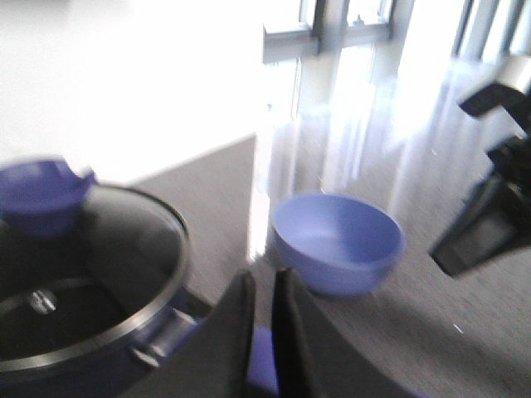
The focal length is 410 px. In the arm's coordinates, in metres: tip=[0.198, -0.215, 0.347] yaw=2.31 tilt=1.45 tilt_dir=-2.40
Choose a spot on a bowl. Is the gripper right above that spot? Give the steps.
Bowl: pixel (342, 242)
Going straight down, the gripper lands at: (255, 380)
Gap right in the picture ≈ 0.116 m
Gap up in the picture ≈ 0.332 m
Picture right, in the arm's axes = (cos(yaw), sin(yaw)) = (cos(2.31), sin(2.31)) = (-0.674, 0.739)
Picture up, in the arm's axes = (-sin(yaw), cos(yaw)) = (-0.739, -0.674)
Move = gap right × picture right + gap up × picture up = 0.116 × (-0.674, 0.739) + 0.332 × (-0.739, -0.674) = (-0.324, -0.138) m
Target = tip + move = (0.198, -0.215) + (-0.324, -0.138) = (-0.126, -0.353) m
Length of the move = √((-0.324)² + (-0.138)²) = 0.352 m
Lined up (within 0.02 m)? 0.352 ≥ 0.02, so no
